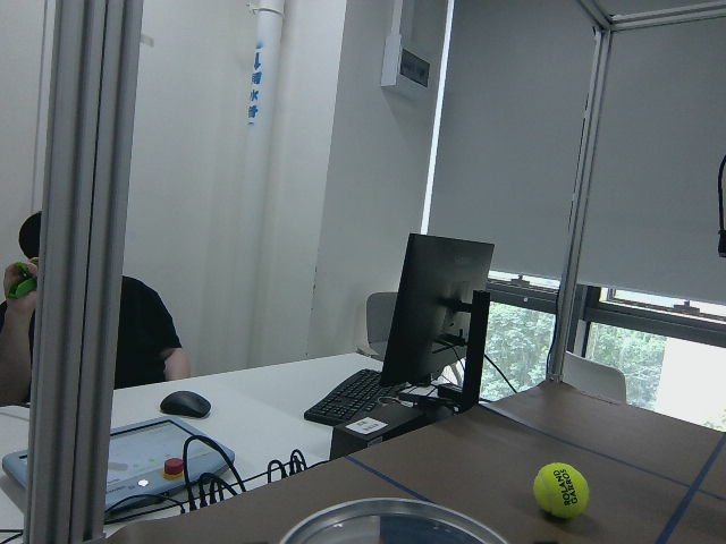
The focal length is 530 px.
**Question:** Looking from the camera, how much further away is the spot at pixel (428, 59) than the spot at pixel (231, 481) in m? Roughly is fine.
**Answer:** 1.9m, approximately.

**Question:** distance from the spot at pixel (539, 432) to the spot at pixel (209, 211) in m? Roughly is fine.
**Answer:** roughly 2.2m

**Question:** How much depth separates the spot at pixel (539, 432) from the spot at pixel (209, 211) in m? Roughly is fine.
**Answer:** Approximately 1.7m.

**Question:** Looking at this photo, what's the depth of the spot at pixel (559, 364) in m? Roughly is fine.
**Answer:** The camera is 1.4m from the spot at pixel (559, 364).

